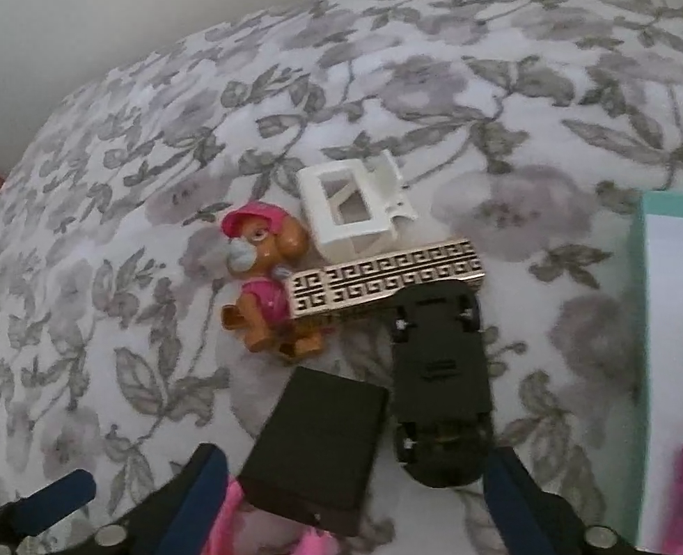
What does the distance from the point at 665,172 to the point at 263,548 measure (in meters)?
0.263

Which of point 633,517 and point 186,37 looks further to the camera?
point 186,37

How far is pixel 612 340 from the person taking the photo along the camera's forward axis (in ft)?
0.479

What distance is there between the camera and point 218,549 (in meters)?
0.151

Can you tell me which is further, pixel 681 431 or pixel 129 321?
pixel 129 321

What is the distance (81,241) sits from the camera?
1.078ft

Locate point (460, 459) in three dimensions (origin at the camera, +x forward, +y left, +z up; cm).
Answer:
(12.9, -4.0, -6.0)

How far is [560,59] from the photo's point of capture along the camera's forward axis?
0.229 m

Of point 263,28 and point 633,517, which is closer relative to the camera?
point 633,517

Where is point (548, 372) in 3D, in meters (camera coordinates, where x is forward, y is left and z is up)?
(0.150, -0.081, -0.035)

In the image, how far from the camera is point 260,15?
42.6 centimetres

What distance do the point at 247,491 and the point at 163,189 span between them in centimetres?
24.9

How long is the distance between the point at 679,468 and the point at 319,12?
44.9cm

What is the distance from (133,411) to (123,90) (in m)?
0.461

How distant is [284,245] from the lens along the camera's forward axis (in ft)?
0.643

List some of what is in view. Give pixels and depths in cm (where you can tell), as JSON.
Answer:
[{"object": "upturned black toy car", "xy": [440, 395], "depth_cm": 14.1}, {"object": "black box", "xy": [319, 450], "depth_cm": 13.3}, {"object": "white clip", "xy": [349, 214], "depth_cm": 19.5}, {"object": "teal-rimmed white tray", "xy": [638, 332]}, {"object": "gold patterned clip", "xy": [386, 278], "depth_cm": 17.0}]

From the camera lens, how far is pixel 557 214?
18.1cm

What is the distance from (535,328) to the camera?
0.161 m
